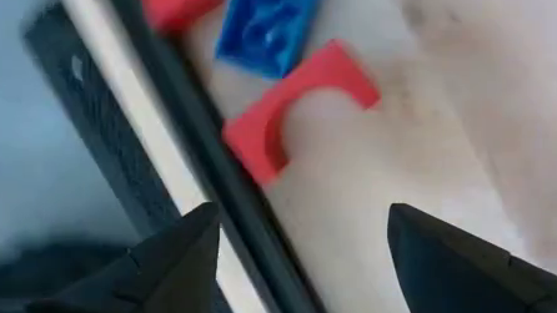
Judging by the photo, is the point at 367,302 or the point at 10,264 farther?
the point at 10,264

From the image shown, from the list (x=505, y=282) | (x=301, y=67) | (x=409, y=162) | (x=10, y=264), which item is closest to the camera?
(x=505, y=282)

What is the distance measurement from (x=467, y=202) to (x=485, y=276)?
0.411 ft

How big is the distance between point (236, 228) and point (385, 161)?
7.6 centimetres

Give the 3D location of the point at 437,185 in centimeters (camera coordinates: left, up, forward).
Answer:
(-7.1, -1.3, 18.2)

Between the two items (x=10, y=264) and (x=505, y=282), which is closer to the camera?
(x=505, y=282)

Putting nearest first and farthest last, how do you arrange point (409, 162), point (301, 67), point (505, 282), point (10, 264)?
point (505, 282) → point (301, 67) → point (409, 162) → point (10, 264)

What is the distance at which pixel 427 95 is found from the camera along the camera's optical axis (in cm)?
17.8

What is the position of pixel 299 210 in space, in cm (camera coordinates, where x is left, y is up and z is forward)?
(-1.0, -2.6, 19.7)

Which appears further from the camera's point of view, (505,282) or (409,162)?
(409,162)

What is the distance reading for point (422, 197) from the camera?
0.605 feet

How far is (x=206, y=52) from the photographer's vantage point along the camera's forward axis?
195 millimetres

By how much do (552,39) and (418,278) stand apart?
13.3 cm

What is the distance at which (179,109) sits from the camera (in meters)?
0.19

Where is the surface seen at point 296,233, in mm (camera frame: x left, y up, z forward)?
(-9, -38, 199)

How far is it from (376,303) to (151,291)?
159 mm

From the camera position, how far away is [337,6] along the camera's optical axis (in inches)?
7.09

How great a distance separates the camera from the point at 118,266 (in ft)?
0.22

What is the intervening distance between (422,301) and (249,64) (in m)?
0.12

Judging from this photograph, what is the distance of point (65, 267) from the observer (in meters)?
0.24

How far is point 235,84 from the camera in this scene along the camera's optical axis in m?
0.20

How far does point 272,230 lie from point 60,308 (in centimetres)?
15.8

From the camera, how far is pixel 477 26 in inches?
6.66
